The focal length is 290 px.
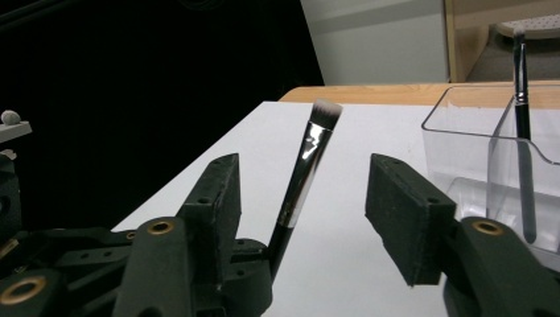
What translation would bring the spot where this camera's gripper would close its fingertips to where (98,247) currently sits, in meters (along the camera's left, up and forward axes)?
(0.092, -0.033, 0.018)

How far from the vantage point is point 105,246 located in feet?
0.427

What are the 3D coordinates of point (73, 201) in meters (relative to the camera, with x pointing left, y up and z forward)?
(0.738, -0.153, 1.021)

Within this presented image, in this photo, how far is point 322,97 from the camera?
58.4cm

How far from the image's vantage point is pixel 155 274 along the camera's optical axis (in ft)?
0.185

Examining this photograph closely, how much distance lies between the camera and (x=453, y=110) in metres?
0.233

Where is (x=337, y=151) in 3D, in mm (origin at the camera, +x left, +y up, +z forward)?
(-80, 11, 390)

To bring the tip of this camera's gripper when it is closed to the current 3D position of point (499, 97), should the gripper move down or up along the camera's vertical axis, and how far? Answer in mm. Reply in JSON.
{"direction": "up", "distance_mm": 54}

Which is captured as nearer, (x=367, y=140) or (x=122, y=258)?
(x=122, y=258)

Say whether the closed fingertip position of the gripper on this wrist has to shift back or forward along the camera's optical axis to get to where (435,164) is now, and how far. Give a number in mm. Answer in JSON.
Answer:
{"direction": "forward", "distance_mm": 105}

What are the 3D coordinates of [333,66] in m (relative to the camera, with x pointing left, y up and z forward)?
(-0.329, 0.554, 1.717)

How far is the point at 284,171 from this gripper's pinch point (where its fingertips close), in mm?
291

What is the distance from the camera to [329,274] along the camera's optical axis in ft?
0.840

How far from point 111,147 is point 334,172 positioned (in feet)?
3.301

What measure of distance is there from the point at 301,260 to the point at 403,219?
21.6 centimetres

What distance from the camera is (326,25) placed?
61.47 inches

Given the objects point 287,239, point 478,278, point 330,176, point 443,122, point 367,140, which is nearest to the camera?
point 478,278

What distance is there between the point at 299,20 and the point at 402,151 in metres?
1.224

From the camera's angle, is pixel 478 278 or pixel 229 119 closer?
pixel 478 278

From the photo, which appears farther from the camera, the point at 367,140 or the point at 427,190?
the point at 367,140

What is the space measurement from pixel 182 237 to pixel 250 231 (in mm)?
275

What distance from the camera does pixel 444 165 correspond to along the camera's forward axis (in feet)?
0.697

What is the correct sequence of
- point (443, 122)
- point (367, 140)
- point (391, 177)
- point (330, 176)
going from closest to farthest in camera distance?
point (391, 177)
point (443, 122)
point (330, 176)
point (367, 140)

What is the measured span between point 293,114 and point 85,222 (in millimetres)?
969

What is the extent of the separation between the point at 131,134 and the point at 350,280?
3.637 ft

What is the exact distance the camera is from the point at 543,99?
194mm

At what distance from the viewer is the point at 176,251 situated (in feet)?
0.206
